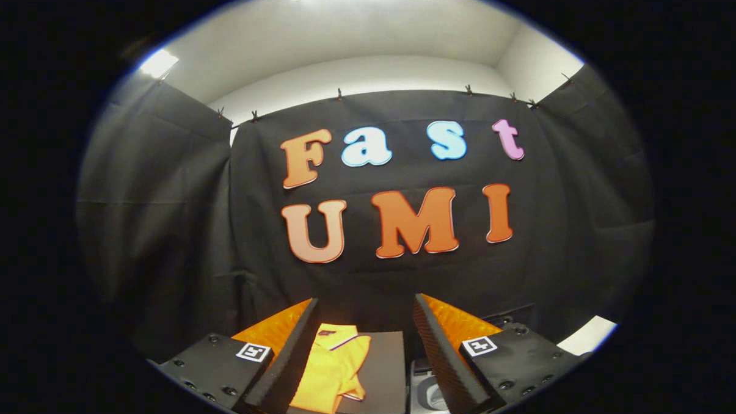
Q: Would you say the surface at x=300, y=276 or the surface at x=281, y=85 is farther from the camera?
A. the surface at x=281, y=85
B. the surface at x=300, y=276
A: A
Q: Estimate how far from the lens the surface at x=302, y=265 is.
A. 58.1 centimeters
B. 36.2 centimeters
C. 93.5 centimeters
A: C
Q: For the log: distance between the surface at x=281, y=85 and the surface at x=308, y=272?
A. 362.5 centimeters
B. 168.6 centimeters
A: B
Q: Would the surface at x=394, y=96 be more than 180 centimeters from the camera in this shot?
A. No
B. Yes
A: A
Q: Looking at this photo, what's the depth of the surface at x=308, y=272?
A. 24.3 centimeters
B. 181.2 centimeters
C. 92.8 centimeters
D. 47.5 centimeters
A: C
